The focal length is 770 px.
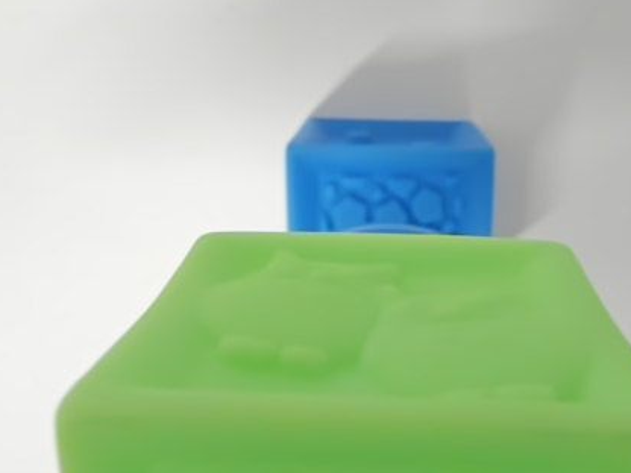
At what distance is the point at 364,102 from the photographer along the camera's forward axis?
0.24 metres

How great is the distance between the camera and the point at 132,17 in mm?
243

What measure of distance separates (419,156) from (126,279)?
0.12 m

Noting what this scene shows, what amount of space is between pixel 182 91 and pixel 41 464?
14.8cm

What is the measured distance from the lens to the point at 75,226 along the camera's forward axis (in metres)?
0.26

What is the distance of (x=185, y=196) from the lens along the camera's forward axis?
258 millimetres

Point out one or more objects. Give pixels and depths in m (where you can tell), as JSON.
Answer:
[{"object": "blue cube", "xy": [393, 181], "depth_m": 0.199}, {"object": "green cube", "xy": [379, 416]}]

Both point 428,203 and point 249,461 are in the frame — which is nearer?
point 249,461

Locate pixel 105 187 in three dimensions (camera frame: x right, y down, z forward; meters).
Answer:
(-0.068, -0.016, 0.259)

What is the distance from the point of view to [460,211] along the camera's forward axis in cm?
19.9

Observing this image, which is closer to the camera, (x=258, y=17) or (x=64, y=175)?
(x=258, y=17)

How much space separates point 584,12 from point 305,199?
106 mm

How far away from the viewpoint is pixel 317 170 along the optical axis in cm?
20.0

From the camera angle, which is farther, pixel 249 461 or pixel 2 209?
pixel 2 209

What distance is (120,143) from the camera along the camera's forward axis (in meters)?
0.26

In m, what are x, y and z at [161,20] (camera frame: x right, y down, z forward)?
(-0.046, -0.066, 0.243)

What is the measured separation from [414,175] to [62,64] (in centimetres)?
12.1

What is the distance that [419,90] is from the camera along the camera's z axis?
0.24 meters
